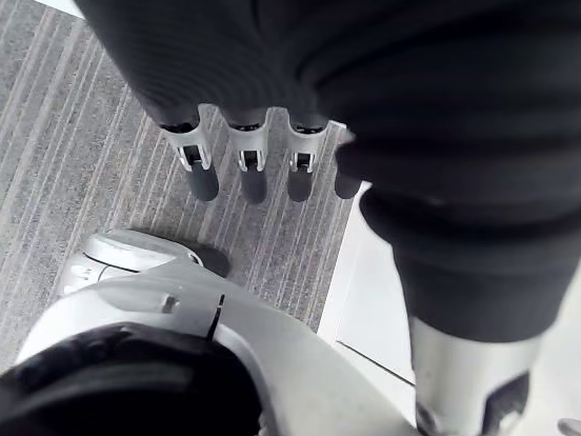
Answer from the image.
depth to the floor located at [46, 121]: 55 cm.
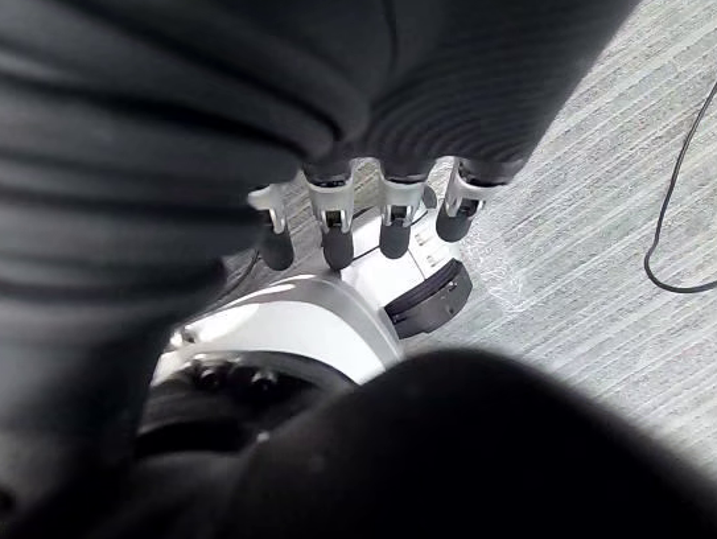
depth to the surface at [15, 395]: 6 cm.
